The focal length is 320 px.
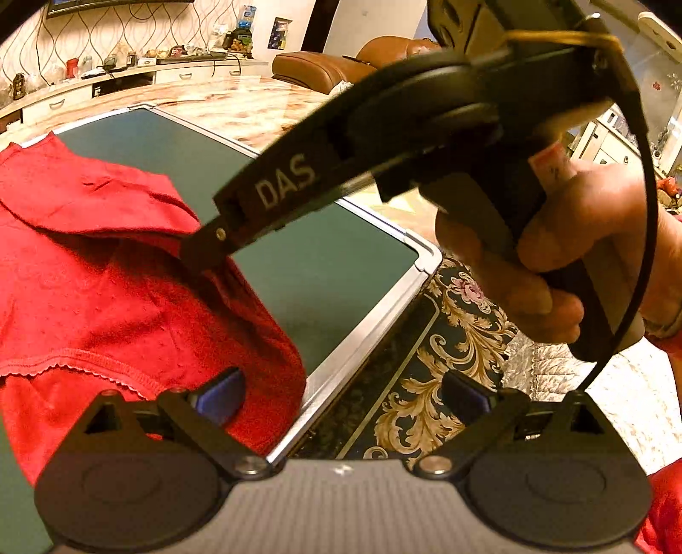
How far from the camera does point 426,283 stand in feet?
0.881

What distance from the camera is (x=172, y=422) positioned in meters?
0.074

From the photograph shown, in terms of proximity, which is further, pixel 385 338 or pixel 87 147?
pixel 87 147

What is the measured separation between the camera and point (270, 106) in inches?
23.64

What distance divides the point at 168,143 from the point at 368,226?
0.290 m

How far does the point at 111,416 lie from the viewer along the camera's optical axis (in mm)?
73

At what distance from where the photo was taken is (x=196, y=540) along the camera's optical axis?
0.036 metres

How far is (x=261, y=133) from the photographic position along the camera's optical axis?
1.524 feet

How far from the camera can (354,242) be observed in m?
0.282

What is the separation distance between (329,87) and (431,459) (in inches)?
68.39

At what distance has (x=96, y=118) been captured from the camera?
0.365 metres

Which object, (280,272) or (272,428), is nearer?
(272,428)

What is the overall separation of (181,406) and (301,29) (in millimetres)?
3612

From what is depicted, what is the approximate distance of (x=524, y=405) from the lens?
0.082 m

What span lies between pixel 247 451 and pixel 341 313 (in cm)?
15.9

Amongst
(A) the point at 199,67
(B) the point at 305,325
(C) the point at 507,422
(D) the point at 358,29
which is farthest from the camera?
(D) the point at 358,29

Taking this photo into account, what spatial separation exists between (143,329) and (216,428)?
0.116 metres

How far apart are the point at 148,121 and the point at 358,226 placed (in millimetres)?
397

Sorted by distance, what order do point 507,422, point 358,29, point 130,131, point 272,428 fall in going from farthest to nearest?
1. point 358,29
2. point 130,131
3. point 272,428
4. point 507,422

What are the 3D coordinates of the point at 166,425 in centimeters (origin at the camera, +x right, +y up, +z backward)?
(-5.3, -3.9, -8.0)

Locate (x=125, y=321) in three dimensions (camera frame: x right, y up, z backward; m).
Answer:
(-0.124, -0.014, -0.151)

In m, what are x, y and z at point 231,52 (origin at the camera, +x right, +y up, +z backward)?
(-0.922, 2.002, -1.942)

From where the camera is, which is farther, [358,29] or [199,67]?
[358,29]
